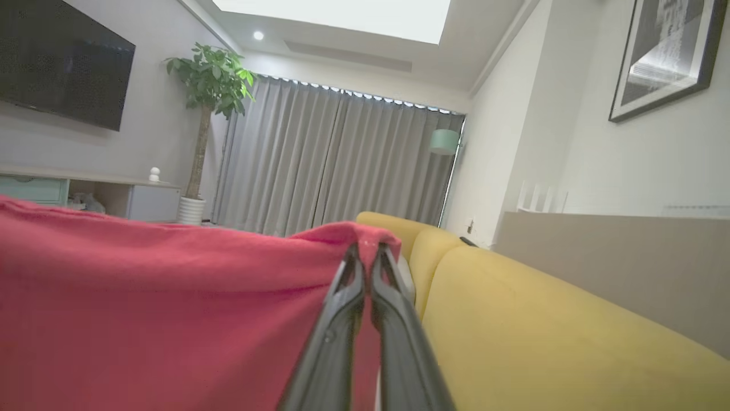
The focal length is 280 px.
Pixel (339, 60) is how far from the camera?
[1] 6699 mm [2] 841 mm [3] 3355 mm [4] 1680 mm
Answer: [3] 3355 mm
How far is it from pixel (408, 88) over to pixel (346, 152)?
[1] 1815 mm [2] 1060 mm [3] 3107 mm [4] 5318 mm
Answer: [2] 1060 mm
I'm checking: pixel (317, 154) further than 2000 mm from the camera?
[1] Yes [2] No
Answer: [1] Yes
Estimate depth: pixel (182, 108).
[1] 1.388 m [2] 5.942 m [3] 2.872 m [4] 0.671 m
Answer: [3] 2.872 m
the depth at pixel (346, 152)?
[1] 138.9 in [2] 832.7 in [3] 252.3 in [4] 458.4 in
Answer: [1] 138.9 in
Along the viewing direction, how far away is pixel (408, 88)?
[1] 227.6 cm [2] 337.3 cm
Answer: [2] 337.3 cm
